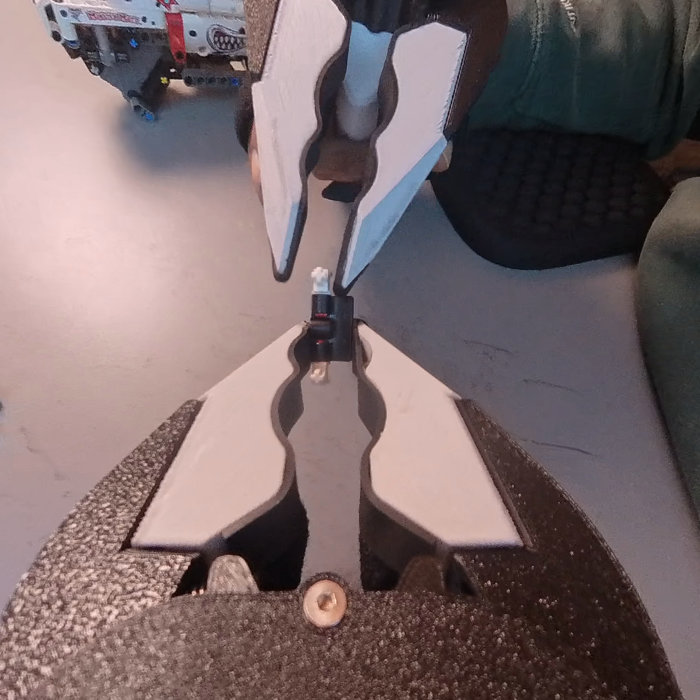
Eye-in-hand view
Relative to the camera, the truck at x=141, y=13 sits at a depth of 8.4 inches.
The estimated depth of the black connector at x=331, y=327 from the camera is 5.4 inches.
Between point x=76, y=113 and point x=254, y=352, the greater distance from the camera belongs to point x=76, y=113.
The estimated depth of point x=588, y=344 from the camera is 9.6 inches.
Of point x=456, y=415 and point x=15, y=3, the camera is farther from point x=15, y=3.
